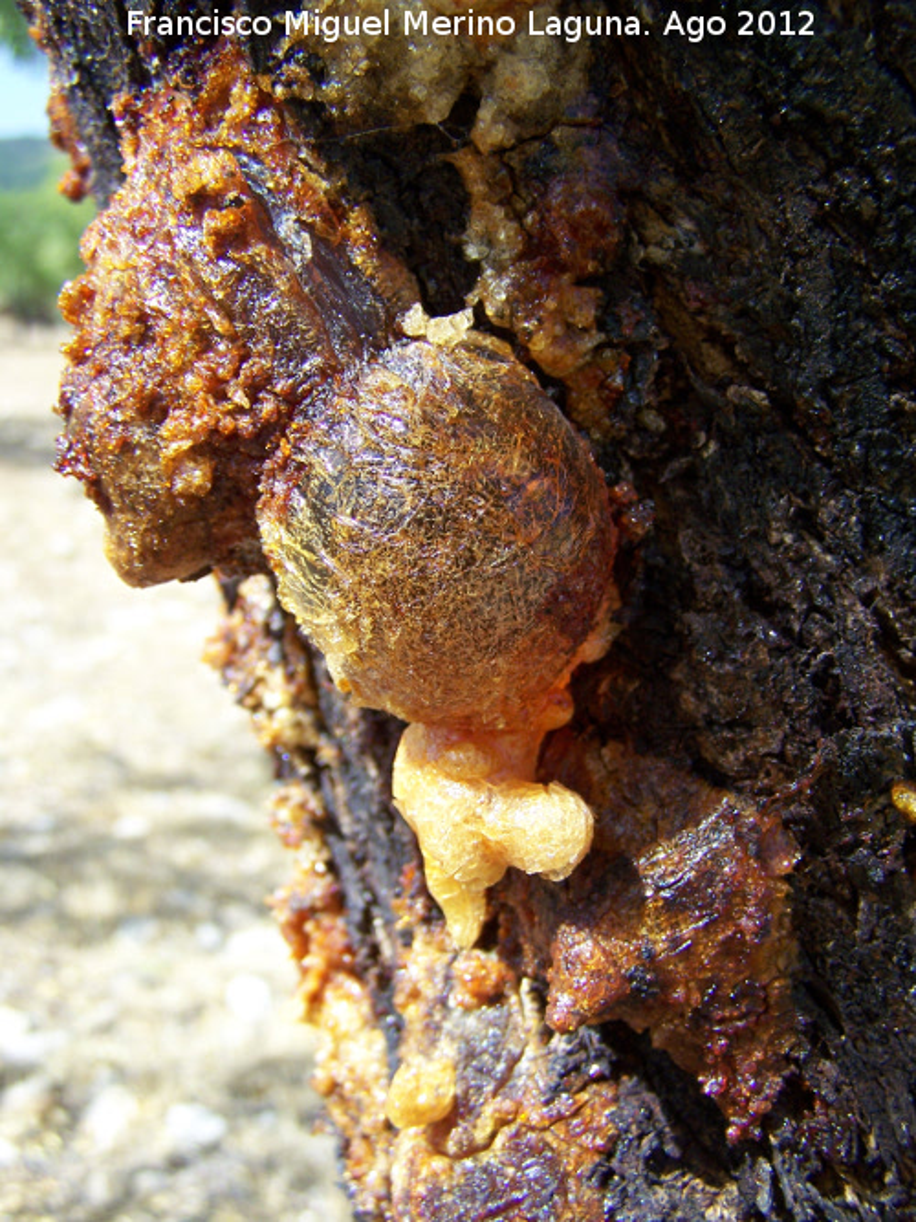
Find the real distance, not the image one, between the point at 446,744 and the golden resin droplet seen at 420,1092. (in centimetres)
~4.7 centimeters.
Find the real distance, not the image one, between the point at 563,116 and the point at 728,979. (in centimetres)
~8.9 centimeters.
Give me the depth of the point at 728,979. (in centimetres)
~13.0 centimeters.
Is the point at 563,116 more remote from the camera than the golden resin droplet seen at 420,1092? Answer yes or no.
No.
